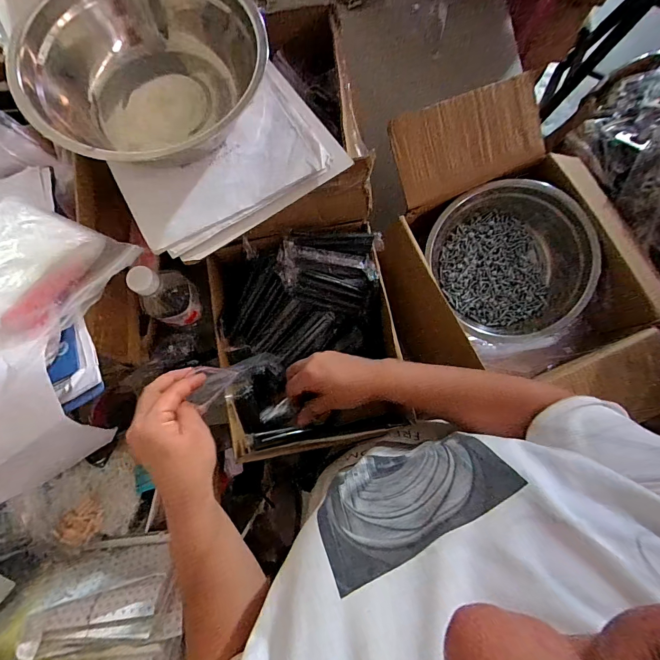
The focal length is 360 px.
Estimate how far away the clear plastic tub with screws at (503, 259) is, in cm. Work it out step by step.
Edge pixels: (425, 259), (602, 259)
Physical span ~ 28.6 cm
Apparent span = 602 - 425 = 177 px
Depth = focal length * physical span / apparent span = 360 * 28.6 / 177 = 58.2 cm
